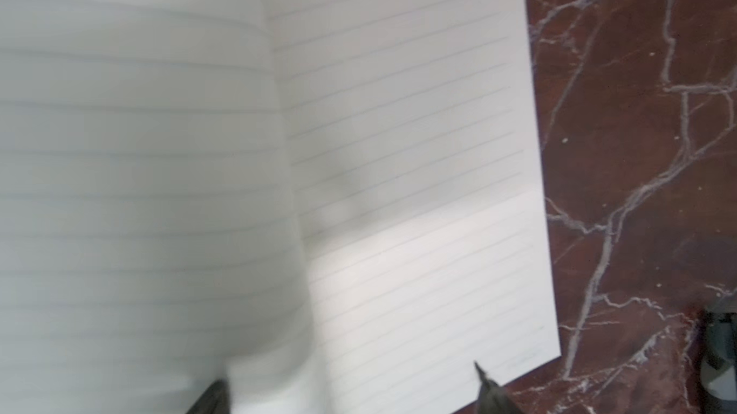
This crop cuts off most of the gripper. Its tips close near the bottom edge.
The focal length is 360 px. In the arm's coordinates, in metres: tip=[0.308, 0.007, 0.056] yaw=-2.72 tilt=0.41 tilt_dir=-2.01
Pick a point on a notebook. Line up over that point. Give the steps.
Notebook: pixel (333, 249)
Going straight down, the gripper lands at: (318, 313)
Offset right in the image ≈ 0.006 m
Offset up in the image ≈ 0.024 m
Image right, in the arm's axes = (cos(yaw), sin(yaw)) = (cos(-2.72), sin(-2.72)) = (-0.912, -0.409)
Image up, in the arm's axes = (-sin(yaw), cos(yaw)) = (0.409, -0.912)
Move = offset right × image right + offset up × image up = 0.006 × (-0.912, -0.409) + 0.024 × (0.409, -0.912) = (0.004, -0.024) m
New position = tip + move = (0.308, 0.007) + (0.004, -0.024) = (0.312, -0.017) m
Length of the move = √(0.004² + (-0.024)²) = 0.024 m
Lined up before moving (within 0.02 m)? 0.024 ≥ 0.02, so no
